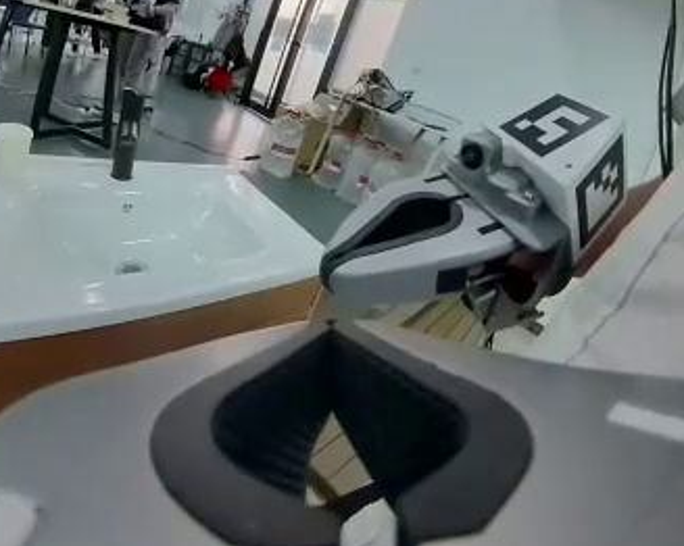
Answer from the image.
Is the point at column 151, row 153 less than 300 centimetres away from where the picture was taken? yep
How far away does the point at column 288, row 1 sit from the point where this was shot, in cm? Approximately 322.5 centimetres.
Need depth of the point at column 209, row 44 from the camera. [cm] About 371.5 centimetres from the camera.
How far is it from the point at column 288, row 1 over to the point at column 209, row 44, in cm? My estimate is 145.5 centimetres.
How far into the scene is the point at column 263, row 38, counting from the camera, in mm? The camera is 3574 millimetres from the point at column 263, row 38.
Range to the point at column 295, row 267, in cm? Estimated at 52.2 centimetres.
